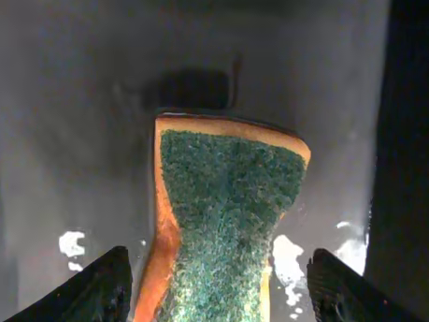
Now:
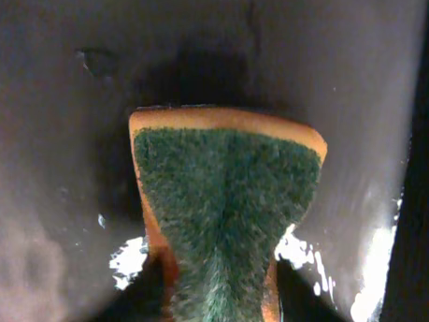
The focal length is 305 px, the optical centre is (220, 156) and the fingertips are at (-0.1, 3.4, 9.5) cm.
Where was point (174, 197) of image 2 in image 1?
[186, 185]
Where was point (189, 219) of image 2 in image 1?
[196, 204]
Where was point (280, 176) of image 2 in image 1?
[274, 174]
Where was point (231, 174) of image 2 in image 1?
[234, 173]
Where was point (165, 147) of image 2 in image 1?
[184, 145]
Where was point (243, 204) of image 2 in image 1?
[243, 197]
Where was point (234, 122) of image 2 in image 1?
[238, 131]
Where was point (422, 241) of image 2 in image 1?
[392, 234]
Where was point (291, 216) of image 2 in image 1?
[282, 206]
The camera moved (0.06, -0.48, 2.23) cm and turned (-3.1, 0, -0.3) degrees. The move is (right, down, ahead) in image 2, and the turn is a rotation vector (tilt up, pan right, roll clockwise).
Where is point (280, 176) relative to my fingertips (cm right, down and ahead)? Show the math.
Same point in image 1: (274, 174)
Lens distortion: small
With the camera's turn undone = (274, 174) rotated by (3.1, 0, 0.3) degrees = (274, 158)
Parallax in y = 158 − 176 = -18 px
Pixels from centre = 158 − 156 = 2 px
Depth = (focal length × move down − pixels from centre × move ahead) / parallax = (305 × (-0.48) − 2 × 2.23) / (-18) = (-146.4 − 4.46) / (-18) = -150.86 / (-18) = 8.4 cm
Right of the camera = (x − centre x) × depth / focal length = (280 − 220) × 8.4 / 305 = 1.7 cm
Down from the camera = (y − centre y) × depth / focal length = (176 − 156) × 8.4 / 305 = 0.6 cm
Offset = (right, down, depth) − fingertips = (1.7, 0.6, 8.4) − (-0.1, 3.4, 9.5) = (1.8, -2.8, -1.1) cm
Between the fingers? no
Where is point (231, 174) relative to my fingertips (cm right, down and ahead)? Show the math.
Same point in image 1: (234, 173)
Lens distortion: small
With the camera's turn undone = (234, 173) rotated by (3.1, 0, 0.3) degrees = (234, 157)
Parallax in y = 157 − 174 = -17 px
Pixels from centre = 157 − 156 = 1 px
Depth = (focal length × move down − pixels from centre × move ahead) / parallax = (305 × (-0.48) − 1 × 2.23) / (-17) = (-146.4 − 2.23) / (-17) = -148.63 / (-17) = 8.7 cm
Right of the camera = (x − centre x) × depth / focal length = (231 − 220) × 8.7 / 305 = 0.3 cm
Down from the camera = (y − centre y) × depth / focal length = (174 − 156) × 8.7 / 305 = 0.5 cm
Offset = (right, down, depth) − fingertips = (0.3, 0.5, 8.7) − (-0.1, 3.4, 9.5) = (0.4, -2.9, -0.8) cm
Between the fingers? no
